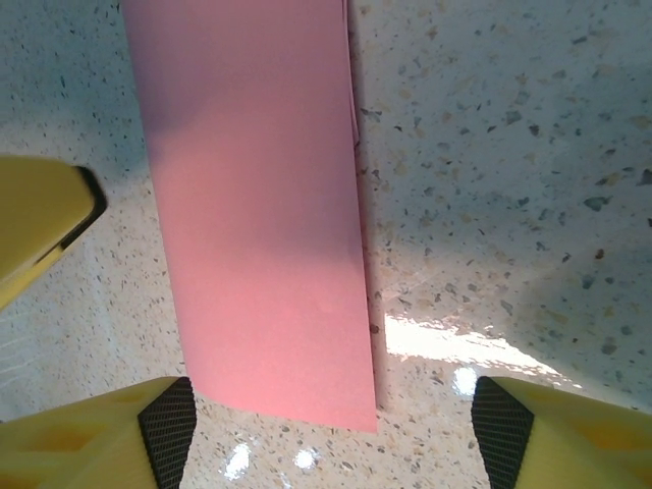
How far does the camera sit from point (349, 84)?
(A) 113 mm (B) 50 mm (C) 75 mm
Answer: (A)
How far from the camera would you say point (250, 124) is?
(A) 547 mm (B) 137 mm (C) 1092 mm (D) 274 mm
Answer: (B)
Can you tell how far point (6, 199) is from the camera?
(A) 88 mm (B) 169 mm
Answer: (A)
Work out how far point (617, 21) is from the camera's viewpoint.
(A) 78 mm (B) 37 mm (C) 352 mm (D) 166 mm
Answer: (A)
